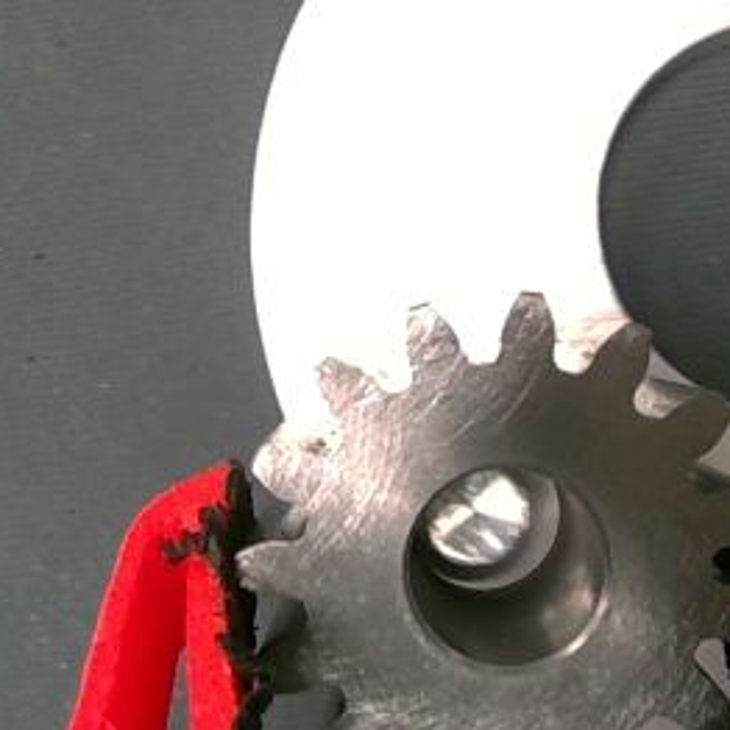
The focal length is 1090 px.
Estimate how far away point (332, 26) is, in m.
0.139
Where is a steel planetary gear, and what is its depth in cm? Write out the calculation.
Location: (511, 525)
Edge pixels: (293, 655), (712, 473)
Size in pixels = √((712 - 293)² + (655 - 473)²) = 457 px
Actual size ≈ 3.4 cm
Distance = focal length × actual size / size in pixels = 1090 × 3.4 / 457 = 8.1 cm
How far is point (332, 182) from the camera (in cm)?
13.6
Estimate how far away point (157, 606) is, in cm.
8.1
